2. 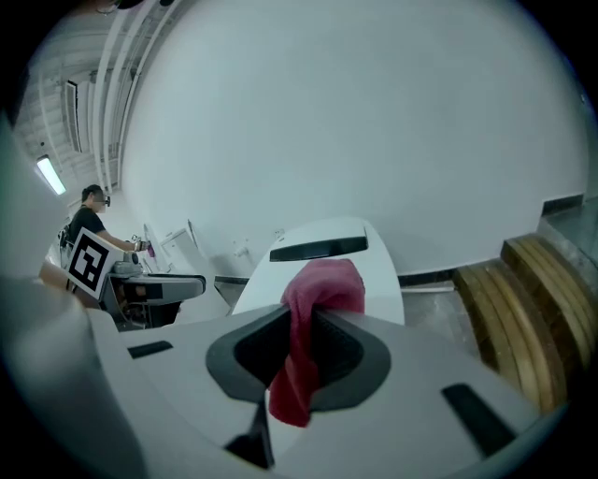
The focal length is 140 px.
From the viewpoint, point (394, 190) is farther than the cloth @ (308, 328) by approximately 40.2 cm.
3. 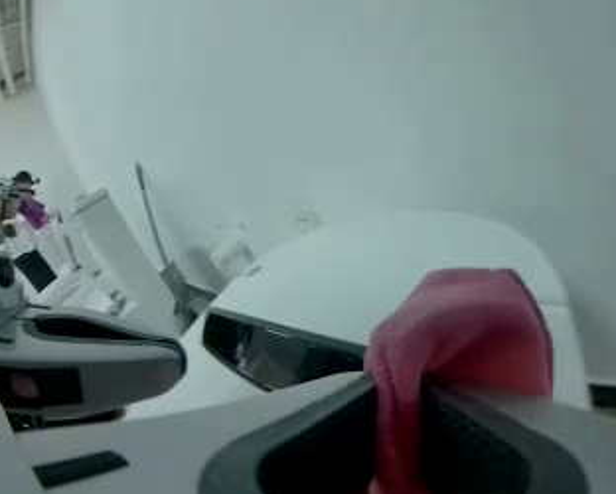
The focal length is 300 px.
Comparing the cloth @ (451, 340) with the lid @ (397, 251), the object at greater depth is the lid.
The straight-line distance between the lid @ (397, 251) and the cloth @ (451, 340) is 18.0 cm.
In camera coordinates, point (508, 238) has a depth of 21.6 cm.
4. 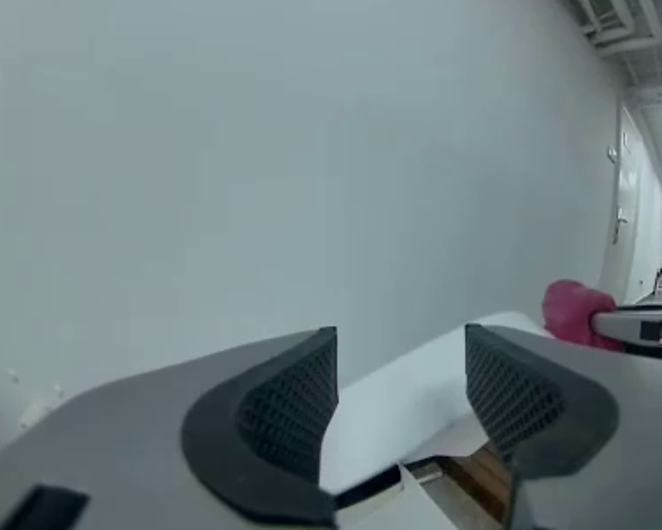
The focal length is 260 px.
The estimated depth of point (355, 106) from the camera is 57.7 cm.
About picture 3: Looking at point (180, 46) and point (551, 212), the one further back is point (180, 46).
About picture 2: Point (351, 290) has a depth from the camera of 10.5 cm.
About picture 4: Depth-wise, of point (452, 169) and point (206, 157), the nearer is point (206, 157).
